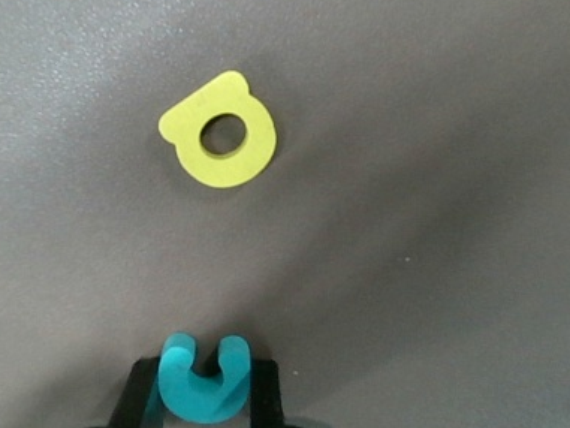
Kindly provide the distance between the point at (491,32) and the point at (114,303). (in cm)
=> 11.8 centimeters
Please determine how far apart the point at (144,401) and the point at (540,241) are. (in cm)
=> 11.0 centimeters
is the camera less than 30 centimeters away from the point at (121,349)
True or false?
=> True
How far back from the lens is the point at (114,303), in cm?
=> 15.1 centimeters
